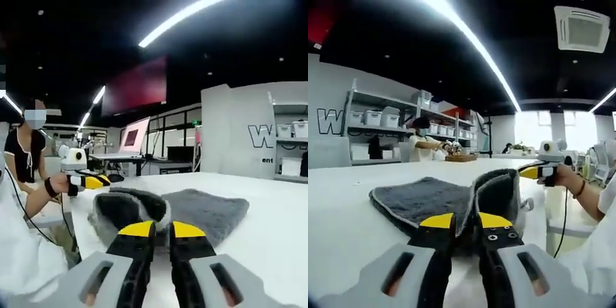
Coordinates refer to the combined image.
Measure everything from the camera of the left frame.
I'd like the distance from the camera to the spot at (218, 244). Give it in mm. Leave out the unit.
157

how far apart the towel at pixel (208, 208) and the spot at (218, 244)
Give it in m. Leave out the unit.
0.126

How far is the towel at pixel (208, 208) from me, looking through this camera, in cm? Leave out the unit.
28.0

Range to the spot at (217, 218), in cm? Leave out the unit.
22.2

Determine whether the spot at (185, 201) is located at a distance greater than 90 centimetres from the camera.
Nope

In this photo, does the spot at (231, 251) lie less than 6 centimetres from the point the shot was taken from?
Nope

